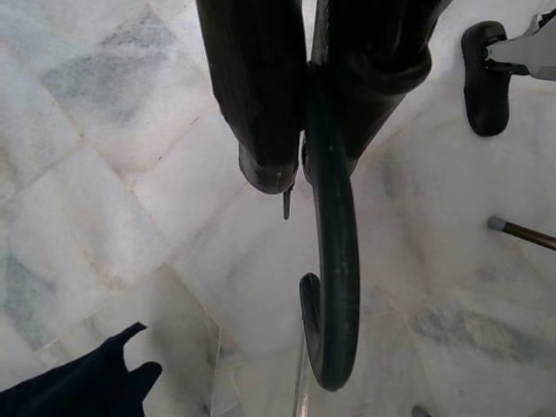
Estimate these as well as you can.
> Give me the depth of pixel 192,279.
665 millimeters
> From where this photo was taken, how far away is pixel 109,85?
629 millimeters
> From this vantage point, how far off is pixel 155,40?
618 millimeters
> distance camera pixel 431,388
685 millimeters
> Estimate the camera's range to pixel 43,215.
660 millimeters
> Please verify whether the lens is less than 500 millimeters from pixel 101,57.
no
> How far is pixel 382,205 from where the picture was taken?
643 millimeters
